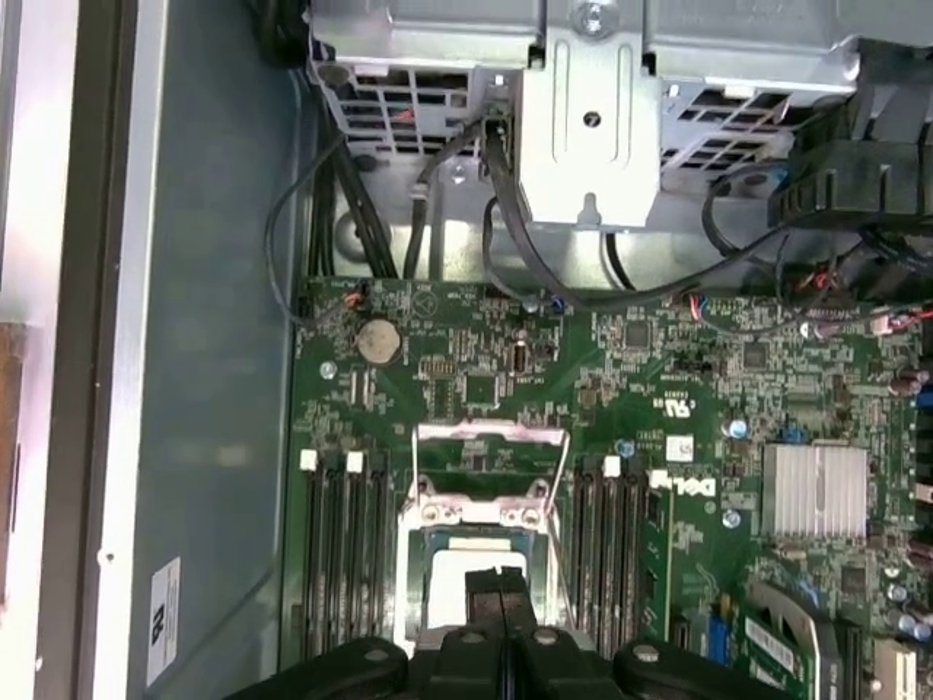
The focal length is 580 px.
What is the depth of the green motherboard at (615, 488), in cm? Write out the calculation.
Real size ≈ 30.1 cm
Endpoints: (287, 470), (913, 506)
Size in the image = sqrt((913 - 287)^2 + (506 - 470)^2) = 627 px
Distance = focal length * real size / size in the image = 580 * 30.1 / 627 = 27.8 cm
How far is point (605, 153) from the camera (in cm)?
19.6
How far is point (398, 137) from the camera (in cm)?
26.4
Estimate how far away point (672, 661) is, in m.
0.099
